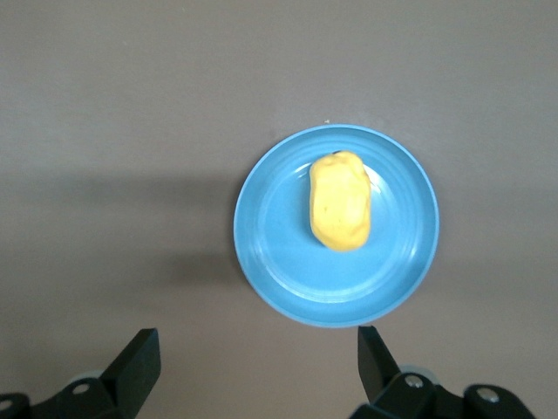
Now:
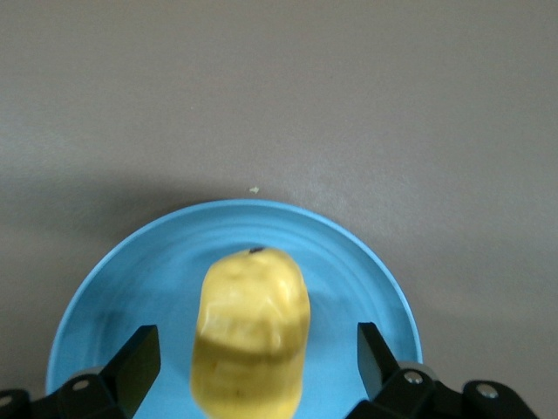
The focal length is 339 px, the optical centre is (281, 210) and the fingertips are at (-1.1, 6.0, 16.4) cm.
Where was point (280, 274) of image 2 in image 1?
[353, 160]
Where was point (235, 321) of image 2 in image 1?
[333, 185]
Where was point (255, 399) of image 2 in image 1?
[347, 226]
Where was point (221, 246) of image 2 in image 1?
[312, 156]
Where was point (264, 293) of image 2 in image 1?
[347, 170]
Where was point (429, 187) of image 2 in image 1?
[434, 105]
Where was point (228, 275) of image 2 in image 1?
[326, 164]
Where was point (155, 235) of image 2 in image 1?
[277, 152]
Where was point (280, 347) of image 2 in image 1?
[358, 197]
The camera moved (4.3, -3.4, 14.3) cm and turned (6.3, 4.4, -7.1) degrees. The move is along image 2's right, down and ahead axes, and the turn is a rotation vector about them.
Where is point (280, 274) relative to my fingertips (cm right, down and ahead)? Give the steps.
In image 1: (353, 160)
Lens distortion: small
Corrected for the turn = (353, 160) rotated by (-6.3, -4.4, 7.1) degrees = (329, 205)
Parallax in y = 205 − 274 = -69 px
Pixels from centre = 205 − 210 = -5 px
Depth = (focal length × move down − pixels from centre × move ahead) ÷ parallax = (339 × (-3.4) − (-5) × 14.3) ÷ (-69) = (-1152.6 − (-71.5)) ÷ (-69) = -1081.1 ÷ (-69) = 15.7 cm
Right of the camera = (x − centre x) × depth ÷ focal length = (280 − 281) × 15.7 ÷ 339 = 0.0 cm
Down from the camera = (y − centre y) × depth ÷ focal length = (274 − 210) × 15.7 ÷ 339 = 3.0 cm
Offset = (right, down, depth) − fingertips = (0.0, 3.0, 15.7) − (-1.1, 6.0, 16.4) = (1.1, -3.0, -0.7) cm
Is that point where the fingertips would close? no
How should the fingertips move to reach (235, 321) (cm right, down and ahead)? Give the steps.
In image 1: (333, 185)
Lens distortion: small
Corrected for the turn = (333, 185) rotated by (-6.3, -4.4, 7.1) degrees = (307, 227)
Parallax in y = 227 − 321 = -94 px
Pixels from centre = 227 − 210 = 17 px
Depth = (focal length × move down − pixels from centre × move ahead) ÷ parallax = (339 × (-3.4) − 17 × 14.3) ÷ (-94) = (-1152.6 − 243.1) ÷ (-94) = -1395.7 ÷ (-94) = 14.8 cm
Right of the camera = (x − centre x) × depth ÷ focal length = (235 − 281) × 14.8 ÷ 339 = -2.0 cm
Down from the camera = (y − centre y) × depth ÷ focal length = (321 − 210) × 14.8 ÷ 339 = 4.8 cm
Offset = (right, down, depth) − fingertips = (-2.0, 4.8, 14.8) − (-1.1, 6.0, 16.4) = (-0.9, -1.2, -1.6) cm
Is that point where the fingertips would close? maybe
